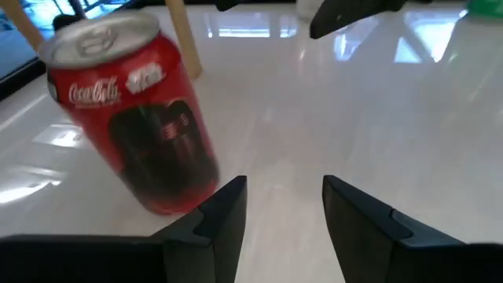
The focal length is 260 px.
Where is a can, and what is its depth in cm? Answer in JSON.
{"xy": [119, 82], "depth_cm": 11.0}
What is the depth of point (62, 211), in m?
0.20
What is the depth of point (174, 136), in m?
0.14
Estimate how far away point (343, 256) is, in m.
0.08
